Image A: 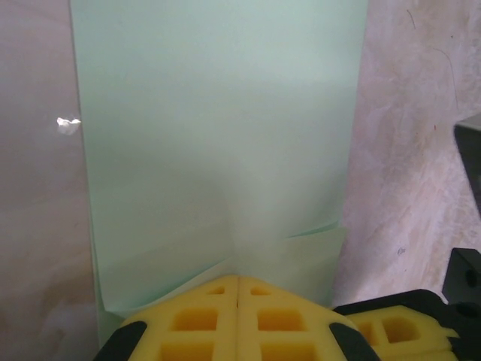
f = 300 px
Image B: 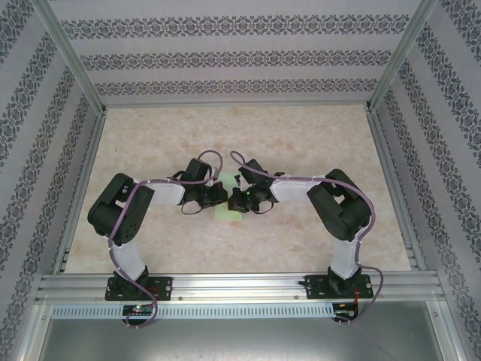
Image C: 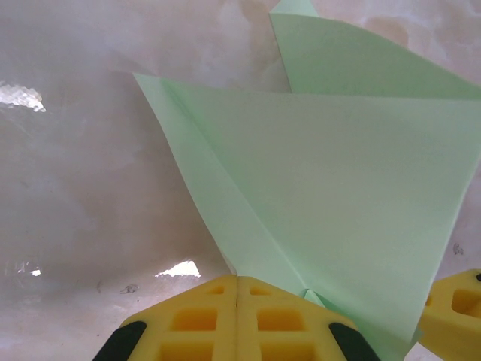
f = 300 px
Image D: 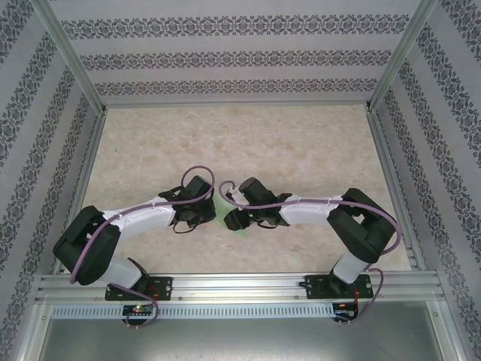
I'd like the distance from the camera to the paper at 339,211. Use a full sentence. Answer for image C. Looking through the camera, the paper at 339,211 is about 10.3 cm away.
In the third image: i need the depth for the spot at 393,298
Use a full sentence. The camera sees the spot at 393,298 at a depth of 10.1 cm.
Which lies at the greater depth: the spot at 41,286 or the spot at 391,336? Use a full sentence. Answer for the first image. Between the spot at 41,286 and the spot at 391,336, the one lying at greater depth is the spot at 391,336.
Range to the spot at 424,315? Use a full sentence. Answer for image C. The distance between the lens and the spot at 424,315 is 10.0 cm.
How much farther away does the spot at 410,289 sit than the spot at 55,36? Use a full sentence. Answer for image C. Depth-wise, the spot at 410,289 exceeds the spot at 55,36 by 2.1 cm.
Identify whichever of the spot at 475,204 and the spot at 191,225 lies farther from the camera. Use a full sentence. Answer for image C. Of the two, the spot at 475,204 and the spot at 191,225, the farther is the spot at 475,204.
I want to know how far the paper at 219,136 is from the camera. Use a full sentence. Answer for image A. The camera is separated from the paper at 219,136 by 7.9 cm.
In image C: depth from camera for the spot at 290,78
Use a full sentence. Relative to the camera, the spot at 290,78 sits at a depth of 10.6 cm.
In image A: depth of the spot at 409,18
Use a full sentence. The spot at 409,18 appears at a camera distance of 13.7 cm.
